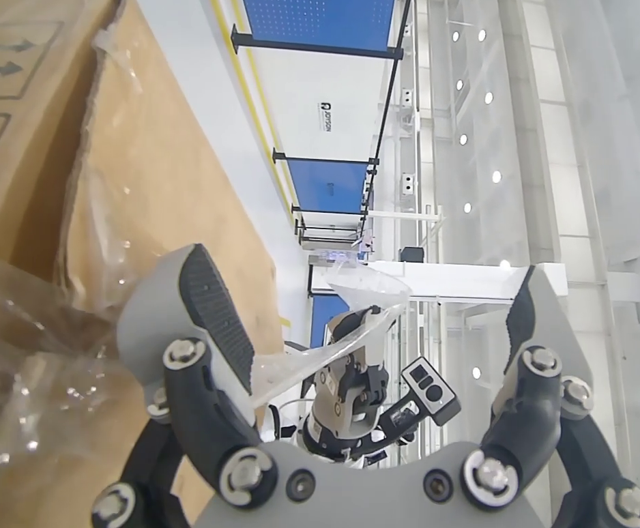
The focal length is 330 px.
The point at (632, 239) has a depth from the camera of 3.76 m.
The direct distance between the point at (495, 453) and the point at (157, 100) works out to 0.17 m.
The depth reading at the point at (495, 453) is 0.06 m.
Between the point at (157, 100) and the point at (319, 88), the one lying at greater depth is the point at (319, 88).
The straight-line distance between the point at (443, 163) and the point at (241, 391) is 7.75 m.
